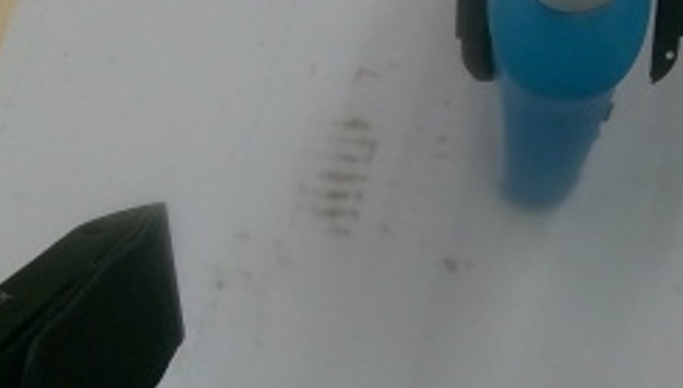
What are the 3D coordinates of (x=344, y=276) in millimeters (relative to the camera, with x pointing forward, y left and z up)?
(353, -2, -48)

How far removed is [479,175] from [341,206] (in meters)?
0.083

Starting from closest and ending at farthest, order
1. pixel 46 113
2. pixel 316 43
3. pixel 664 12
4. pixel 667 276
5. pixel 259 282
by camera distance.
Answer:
pixel 664 12, pixel 667 276, pixel 259 282, pixel 316 43, pixel 46 113

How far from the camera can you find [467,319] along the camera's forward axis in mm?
332

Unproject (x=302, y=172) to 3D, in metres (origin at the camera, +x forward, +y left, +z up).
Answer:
(0.375, 0.023, 0.013)

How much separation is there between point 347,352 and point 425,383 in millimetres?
47

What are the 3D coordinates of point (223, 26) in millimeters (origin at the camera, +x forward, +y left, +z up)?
(412, 76, 110)

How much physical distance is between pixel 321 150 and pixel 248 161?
4.7cm

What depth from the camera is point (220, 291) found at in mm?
369

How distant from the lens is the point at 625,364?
30.8 centimetres

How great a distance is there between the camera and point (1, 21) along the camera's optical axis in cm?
46.8

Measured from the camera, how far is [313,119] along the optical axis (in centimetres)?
38.1

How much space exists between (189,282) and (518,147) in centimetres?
21.4

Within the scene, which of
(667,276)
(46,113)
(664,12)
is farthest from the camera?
(46,113)

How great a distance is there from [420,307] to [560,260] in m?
0.082

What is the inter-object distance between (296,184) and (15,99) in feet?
0.693

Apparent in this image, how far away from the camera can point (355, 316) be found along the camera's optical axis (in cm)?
34.6

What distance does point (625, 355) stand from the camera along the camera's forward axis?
309 millimetres

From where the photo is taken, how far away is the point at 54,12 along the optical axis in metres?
0.446

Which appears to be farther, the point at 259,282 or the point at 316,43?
the point at 316,43

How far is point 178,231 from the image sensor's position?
1.261 ft

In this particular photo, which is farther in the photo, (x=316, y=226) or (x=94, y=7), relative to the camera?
(x=94, y=7)

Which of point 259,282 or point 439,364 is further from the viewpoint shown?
point 259,282
